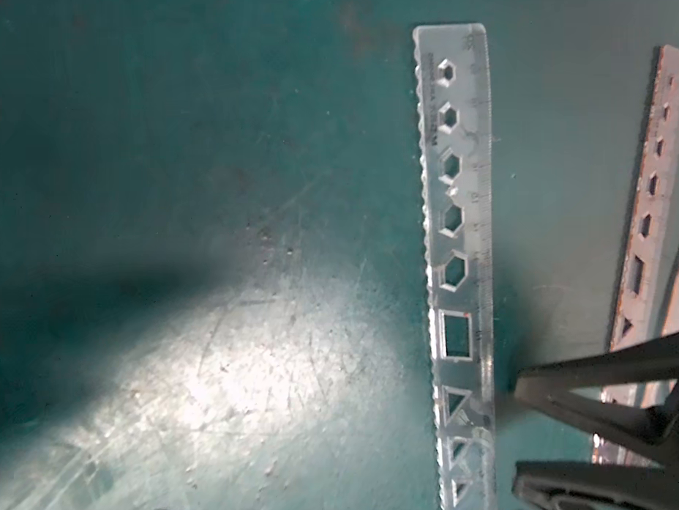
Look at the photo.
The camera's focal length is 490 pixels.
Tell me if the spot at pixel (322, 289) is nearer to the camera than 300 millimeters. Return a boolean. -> true
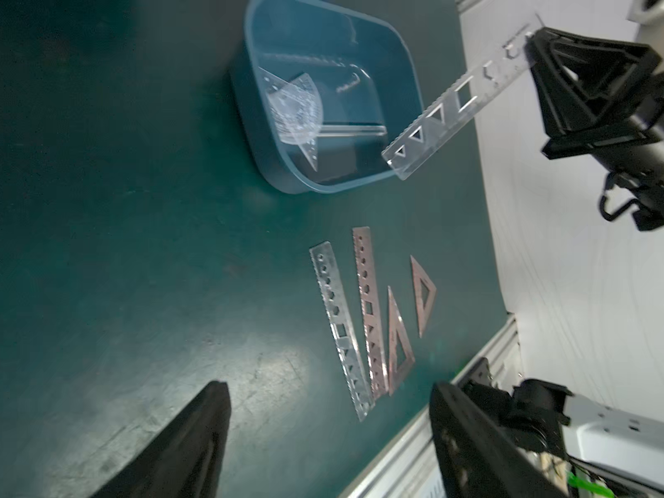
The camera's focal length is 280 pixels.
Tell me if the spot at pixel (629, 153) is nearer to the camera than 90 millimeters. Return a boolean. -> false
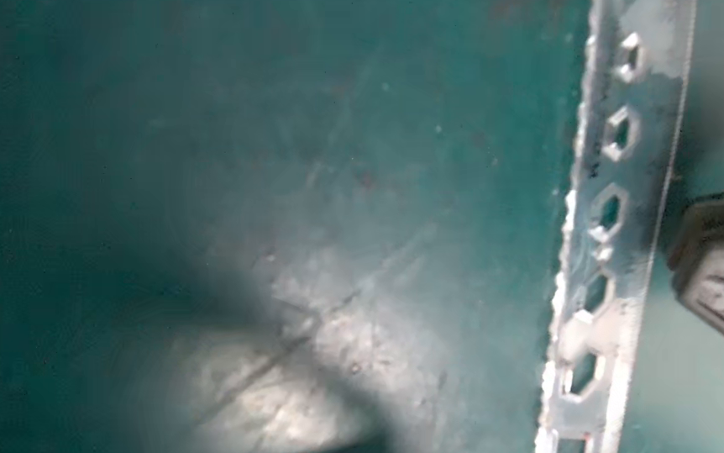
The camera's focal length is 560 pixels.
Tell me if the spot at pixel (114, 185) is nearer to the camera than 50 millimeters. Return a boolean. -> false
